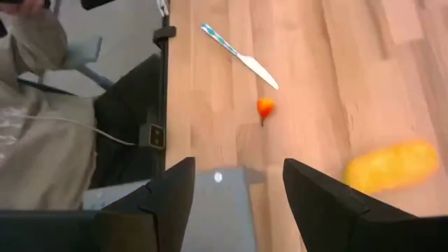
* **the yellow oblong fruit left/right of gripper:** Right.
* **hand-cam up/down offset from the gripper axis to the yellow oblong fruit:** 9.5 cm down.
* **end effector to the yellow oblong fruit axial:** 15.9 cm.
